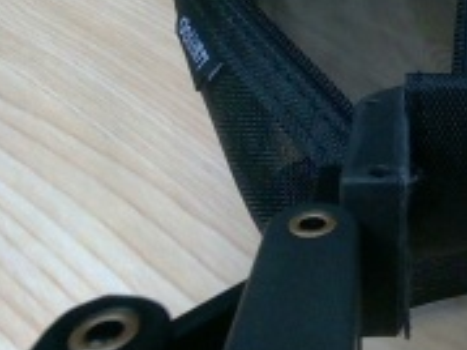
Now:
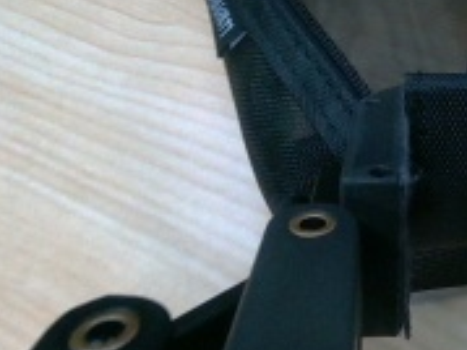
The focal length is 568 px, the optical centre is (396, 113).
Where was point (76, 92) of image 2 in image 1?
out of view
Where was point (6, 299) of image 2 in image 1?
out of view
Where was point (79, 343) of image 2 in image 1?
on the gripper
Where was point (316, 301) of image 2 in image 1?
on the gripper
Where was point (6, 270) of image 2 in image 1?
out of view
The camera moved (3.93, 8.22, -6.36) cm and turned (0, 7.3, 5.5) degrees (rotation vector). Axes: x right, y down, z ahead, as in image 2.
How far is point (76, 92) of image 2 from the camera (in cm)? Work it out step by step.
In image 1: out of view, so can't triangulate
Estimated depth ≈ 19.9 cm
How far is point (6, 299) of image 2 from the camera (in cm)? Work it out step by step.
In image 1: out of view, so can't triangulate
Estimated depth ≈ 15.1 cm
